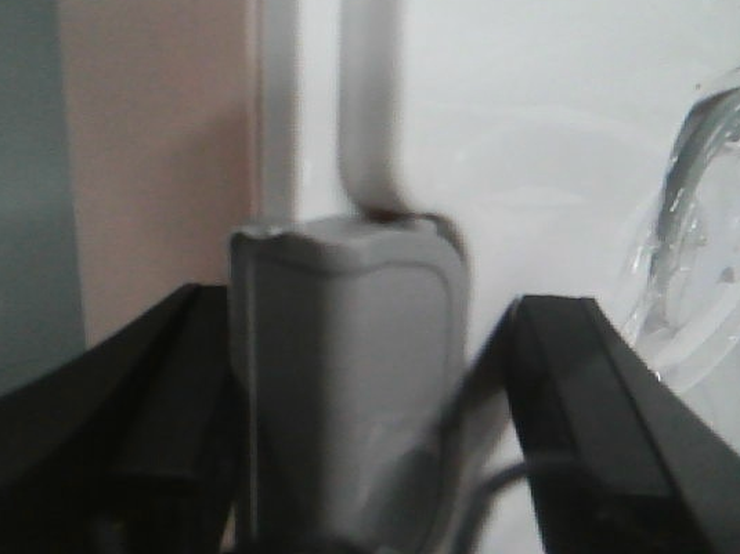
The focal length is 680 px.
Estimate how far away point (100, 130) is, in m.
0.120
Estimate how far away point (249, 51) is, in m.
0.088
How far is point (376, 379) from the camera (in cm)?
8.9
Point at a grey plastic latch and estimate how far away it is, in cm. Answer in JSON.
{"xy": [352, 304], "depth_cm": 8.2}
